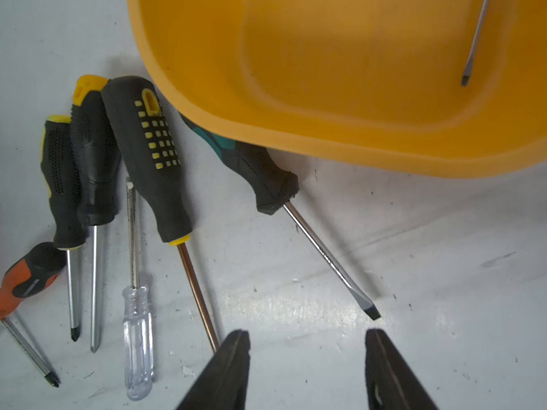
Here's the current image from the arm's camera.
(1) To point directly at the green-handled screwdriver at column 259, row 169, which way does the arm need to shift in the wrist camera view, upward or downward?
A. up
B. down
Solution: A
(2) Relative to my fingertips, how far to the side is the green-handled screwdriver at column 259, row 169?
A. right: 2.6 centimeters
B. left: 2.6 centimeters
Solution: B
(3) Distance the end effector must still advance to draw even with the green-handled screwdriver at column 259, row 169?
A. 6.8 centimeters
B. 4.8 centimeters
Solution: A
